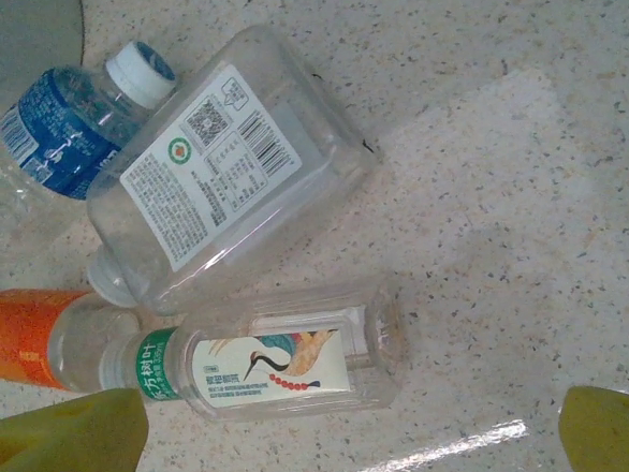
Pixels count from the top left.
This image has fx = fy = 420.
[request] Pushing the crane bottle at <279, 360> over toward the orange bottle at <31, 339>: right or left, camera view?
[reply] Left.
[request] As a shutter curtain closes across the frame starting from the left, which is hidden last, the blue bottle at <75, 114> or the crane bottle at <279, 360>?
[reply] The crane bottle.
[request] If this image is rotated 90 degrees clockwise, would the blue bottle at <75, 114> end up above or below the gripper?
[reply] Above.
[request] Which side edge of the image, left or right, would the orange bottle at <31, 339> reach first if pushed sideways along the shortest route out?
[reply] Left.
